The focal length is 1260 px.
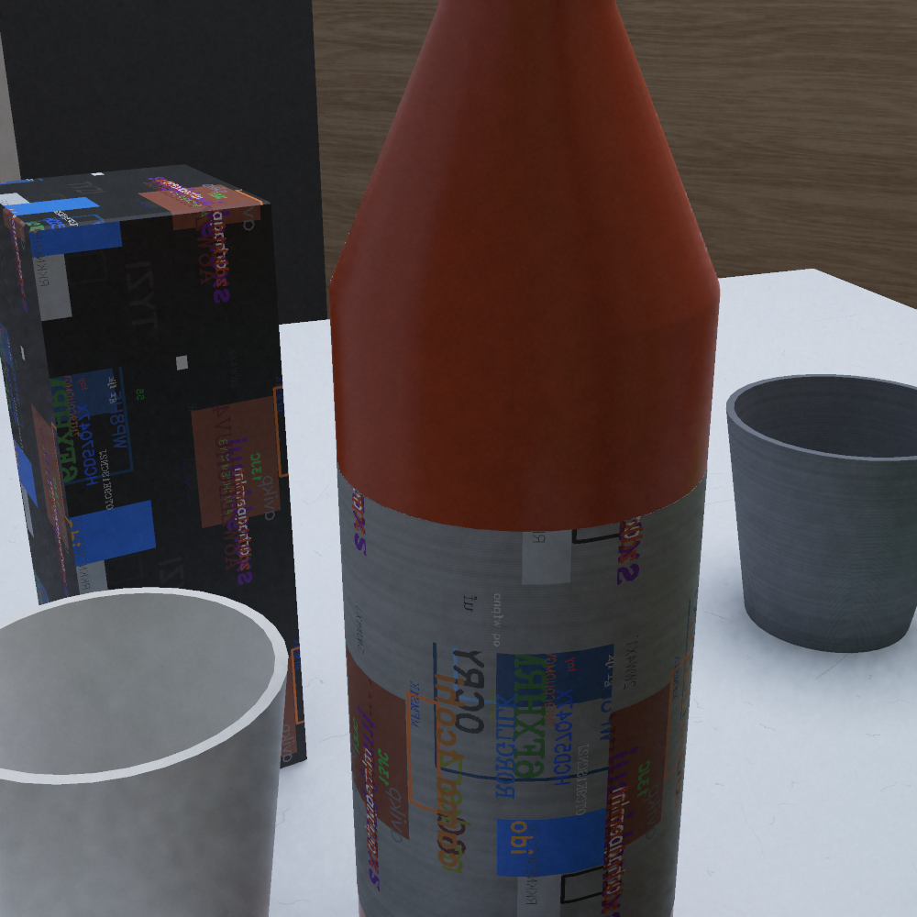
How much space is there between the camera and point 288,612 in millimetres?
388

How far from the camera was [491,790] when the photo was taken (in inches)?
9.76

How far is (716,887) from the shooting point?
0.36 meters

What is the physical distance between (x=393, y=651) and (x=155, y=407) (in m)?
0.13

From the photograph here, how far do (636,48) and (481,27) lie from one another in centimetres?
258.7

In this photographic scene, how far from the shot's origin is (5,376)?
1.261 feet

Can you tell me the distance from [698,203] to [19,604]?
7.774ft

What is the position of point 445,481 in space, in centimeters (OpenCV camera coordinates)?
(-0.2, 0.4, 22.5)

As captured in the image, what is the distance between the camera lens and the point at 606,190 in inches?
8.43

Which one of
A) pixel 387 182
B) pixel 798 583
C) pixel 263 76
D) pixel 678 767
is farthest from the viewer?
pixel 263 76

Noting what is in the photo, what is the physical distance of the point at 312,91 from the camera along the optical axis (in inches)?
60.82

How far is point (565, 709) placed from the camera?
0.24 meters

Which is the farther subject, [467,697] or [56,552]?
[56,552]

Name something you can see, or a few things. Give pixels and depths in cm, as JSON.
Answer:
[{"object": "box", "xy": [150, 392], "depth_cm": 34.1}]

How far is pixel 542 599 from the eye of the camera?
0.23 metres

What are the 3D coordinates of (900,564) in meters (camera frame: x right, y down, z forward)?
(0.159, 0.038, 0.451)

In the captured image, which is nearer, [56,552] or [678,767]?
[678,767]

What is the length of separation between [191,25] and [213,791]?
4.471 ft
